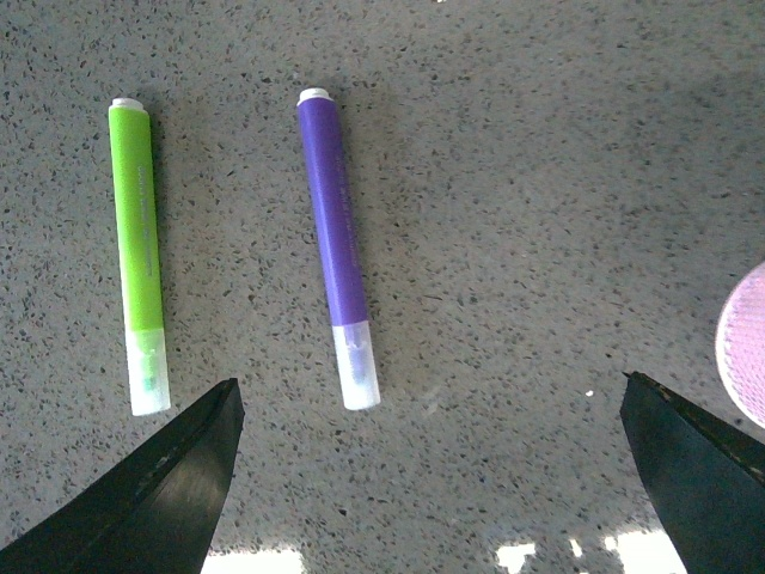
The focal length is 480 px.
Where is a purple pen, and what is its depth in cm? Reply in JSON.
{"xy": [317, 110], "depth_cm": 19.6}
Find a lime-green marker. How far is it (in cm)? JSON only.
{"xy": [128, 118], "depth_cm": 19.8}
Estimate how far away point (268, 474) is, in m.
0.204
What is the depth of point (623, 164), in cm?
20.1
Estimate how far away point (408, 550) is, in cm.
20.1
